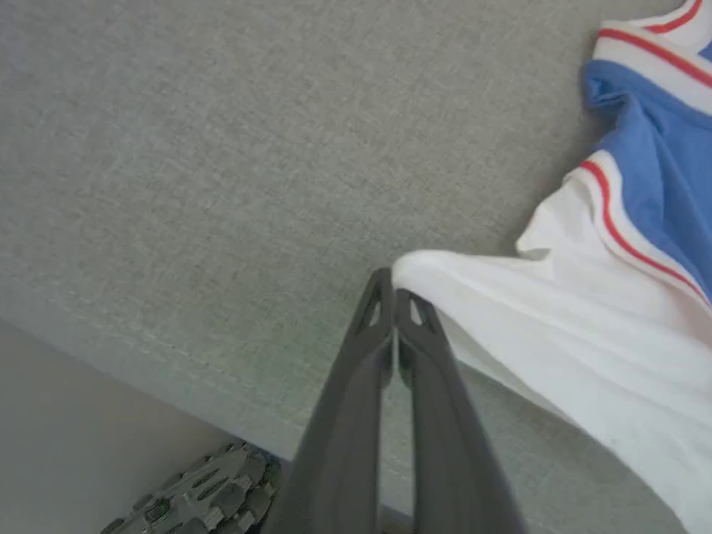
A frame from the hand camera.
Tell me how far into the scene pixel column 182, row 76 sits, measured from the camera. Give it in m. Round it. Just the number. 0.14
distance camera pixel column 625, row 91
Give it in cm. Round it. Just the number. 15
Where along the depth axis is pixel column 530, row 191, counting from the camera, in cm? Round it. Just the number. 15
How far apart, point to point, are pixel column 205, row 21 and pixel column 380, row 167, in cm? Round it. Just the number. 9
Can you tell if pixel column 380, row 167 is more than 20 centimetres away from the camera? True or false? False
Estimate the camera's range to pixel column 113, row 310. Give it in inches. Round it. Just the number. 5
